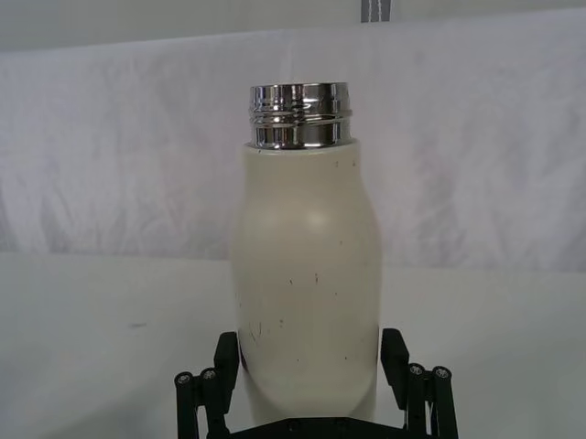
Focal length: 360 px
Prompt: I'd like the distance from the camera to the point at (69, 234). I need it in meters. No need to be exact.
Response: The camera is 0.63 m from the point at (69, 234).

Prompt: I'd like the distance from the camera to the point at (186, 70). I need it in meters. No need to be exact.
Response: The camera is 0.50 m from the point at (186, 70).

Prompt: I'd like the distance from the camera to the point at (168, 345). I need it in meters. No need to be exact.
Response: The camera is 0.35 m from the point at (168, 345).

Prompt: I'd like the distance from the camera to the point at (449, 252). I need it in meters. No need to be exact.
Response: The camera is 0.54 m from the point at (449, 252).

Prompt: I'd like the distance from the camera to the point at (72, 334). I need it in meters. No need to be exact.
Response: The camera is 0.38 m from the point at (72, 334).

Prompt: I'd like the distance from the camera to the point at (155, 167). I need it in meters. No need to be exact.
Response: The camera is 0.56 m from the point at (155, 167).

